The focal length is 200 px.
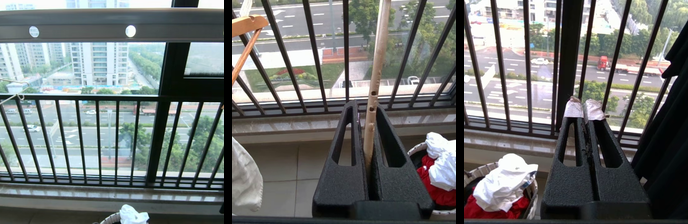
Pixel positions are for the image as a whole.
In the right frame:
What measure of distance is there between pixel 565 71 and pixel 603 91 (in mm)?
207

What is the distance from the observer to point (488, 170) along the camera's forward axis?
0.993 metres

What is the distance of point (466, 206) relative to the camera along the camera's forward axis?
0.832 meters

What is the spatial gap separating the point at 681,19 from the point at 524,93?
0.756 meters

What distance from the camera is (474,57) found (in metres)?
0.918

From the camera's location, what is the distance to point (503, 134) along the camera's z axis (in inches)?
49.02

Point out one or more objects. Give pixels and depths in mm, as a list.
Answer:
- garment [502, 183]: 786 mm

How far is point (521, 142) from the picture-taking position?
47.77 inches

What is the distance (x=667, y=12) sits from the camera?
0.731 meters

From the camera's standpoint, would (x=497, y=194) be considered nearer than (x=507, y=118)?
Yes

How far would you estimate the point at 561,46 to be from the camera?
0.869 m

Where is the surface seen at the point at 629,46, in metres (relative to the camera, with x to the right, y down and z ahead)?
(0.214, -0.263, 0.836)

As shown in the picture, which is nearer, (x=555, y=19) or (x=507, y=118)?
(x=555, y=19)

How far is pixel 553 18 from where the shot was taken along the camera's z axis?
80.7 cm

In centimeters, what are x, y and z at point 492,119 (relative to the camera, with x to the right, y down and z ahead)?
(-50.8, 4.2, 120.5)

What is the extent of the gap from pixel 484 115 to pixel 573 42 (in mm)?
638

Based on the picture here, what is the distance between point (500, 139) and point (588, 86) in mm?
633
